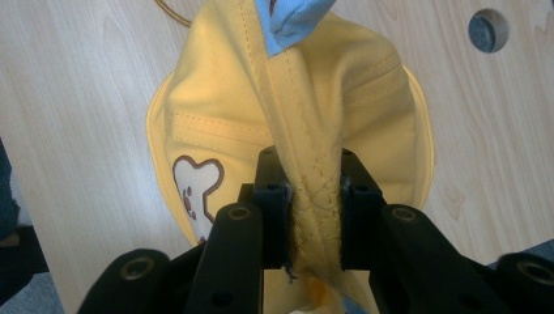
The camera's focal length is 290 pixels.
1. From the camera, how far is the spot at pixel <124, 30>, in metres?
0.278 metres
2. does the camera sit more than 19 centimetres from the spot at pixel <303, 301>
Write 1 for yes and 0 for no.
0
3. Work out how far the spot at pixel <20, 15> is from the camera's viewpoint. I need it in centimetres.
26.7 centimetres
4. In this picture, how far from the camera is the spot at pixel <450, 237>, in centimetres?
31.7 centimetres
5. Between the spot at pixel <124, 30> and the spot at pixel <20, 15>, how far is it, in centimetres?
9.3 centimetres
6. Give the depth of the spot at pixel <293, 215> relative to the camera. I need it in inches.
3.4 inches
